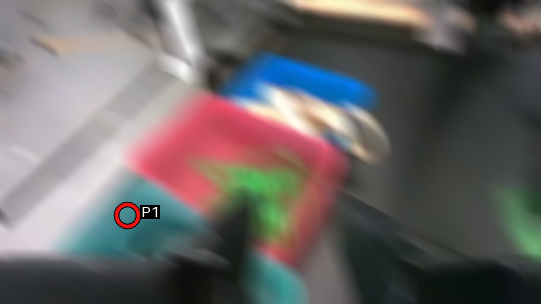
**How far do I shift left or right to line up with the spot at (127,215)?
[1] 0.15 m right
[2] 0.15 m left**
[2] 0.15 m left

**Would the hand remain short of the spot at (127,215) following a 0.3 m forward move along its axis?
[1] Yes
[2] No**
[2] No

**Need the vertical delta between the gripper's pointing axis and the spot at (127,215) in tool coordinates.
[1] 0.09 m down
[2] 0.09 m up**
[1] 0.09 m down

